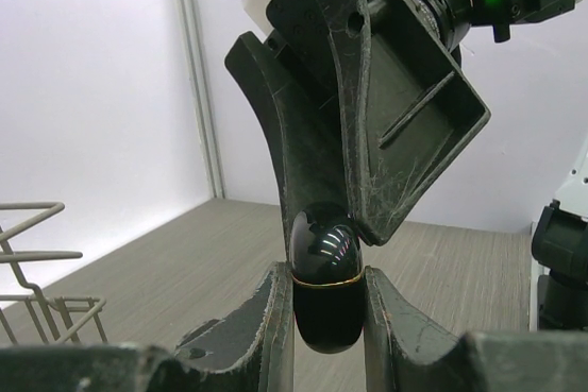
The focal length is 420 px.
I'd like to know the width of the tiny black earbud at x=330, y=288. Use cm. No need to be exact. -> 2 centimetres.
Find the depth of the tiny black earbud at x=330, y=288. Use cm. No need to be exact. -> 12 centimetres.
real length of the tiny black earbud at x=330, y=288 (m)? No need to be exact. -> 0.05 metres.
